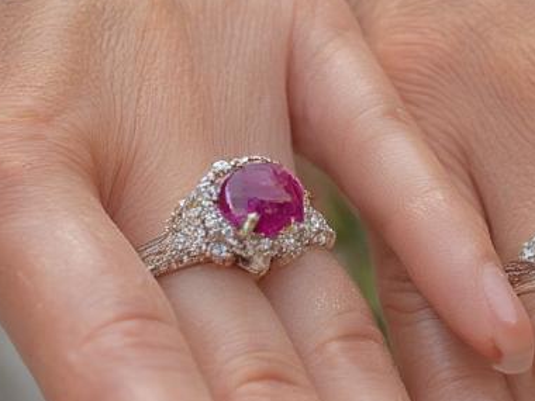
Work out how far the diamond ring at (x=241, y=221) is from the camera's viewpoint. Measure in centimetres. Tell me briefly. The diamond ring at (x=241, y=221) sits about 33.9 cm away.
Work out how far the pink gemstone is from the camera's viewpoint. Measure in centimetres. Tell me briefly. The pink gemstone sits about 34.2 cm away.
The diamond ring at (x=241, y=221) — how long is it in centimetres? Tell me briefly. I make the diamond ring at (x=241, y=221) about 2.5 cm.
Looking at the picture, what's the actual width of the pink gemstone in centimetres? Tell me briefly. Close to 1.2 cm.
